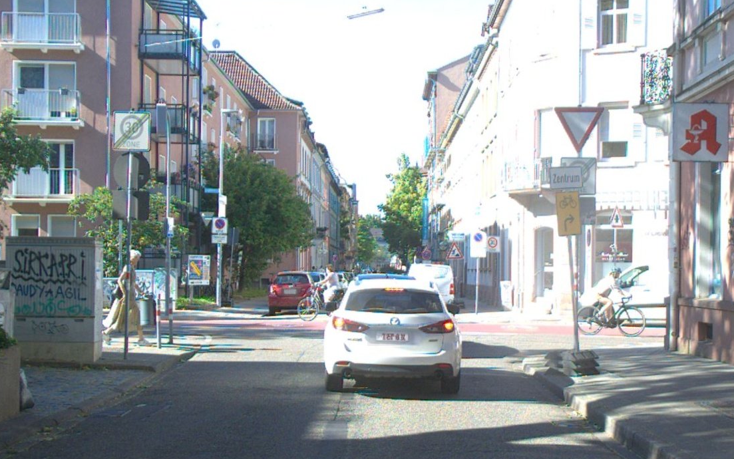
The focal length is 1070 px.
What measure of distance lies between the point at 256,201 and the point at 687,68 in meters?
33.8

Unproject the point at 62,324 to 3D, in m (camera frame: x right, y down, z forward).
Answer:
(-4.77, 1.43, 17.05)

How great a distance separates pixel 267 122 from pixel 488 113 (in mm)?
28303

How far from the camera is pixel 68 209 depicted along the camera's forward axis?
137ft

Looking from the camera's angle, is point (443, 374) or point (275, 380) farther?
point (275, 380)

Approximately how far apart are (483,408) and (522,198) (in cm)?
2650

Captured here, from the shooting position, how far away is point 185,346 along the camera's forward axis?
69.0 ft

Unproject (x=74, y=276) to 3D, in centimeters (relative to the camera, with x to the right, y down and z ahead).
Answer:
(-459, 71, 1708)

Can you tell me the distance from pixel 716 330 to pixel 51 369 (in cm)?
1027

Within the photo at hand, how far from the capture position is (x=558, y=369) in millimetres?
15970

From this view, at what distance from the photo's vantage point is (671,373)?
1475cm

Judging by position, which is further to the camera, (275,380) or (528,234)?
(528,234)

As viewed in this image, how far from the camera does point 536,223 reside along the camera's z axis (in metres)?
38.7

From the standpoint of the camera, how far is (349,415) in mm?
11962

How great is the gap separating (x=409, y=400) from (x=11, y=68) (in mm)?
32891

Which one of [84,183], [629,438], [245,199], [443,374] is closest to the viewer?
[629,438]

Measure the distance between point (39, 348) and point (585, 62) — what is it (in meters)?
25.1

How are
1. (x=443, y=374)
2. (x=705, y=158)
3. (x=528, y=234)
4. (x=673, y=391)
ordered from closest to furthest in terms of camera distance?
1. (x=673, y=391)
2. (x=443, y=374)
3. (x=705, y=158)
4. (x=528, y=234)

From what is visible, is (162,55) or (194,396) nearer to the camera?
(194,396)

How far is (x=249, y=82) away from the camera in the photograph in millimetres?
80103

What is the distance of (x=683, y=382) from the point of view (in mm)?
13639

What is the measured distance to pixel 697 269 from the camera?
17.8 m

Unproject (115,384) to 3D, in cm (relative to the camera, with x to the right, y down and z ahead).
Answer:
(-351, 206, 1510)
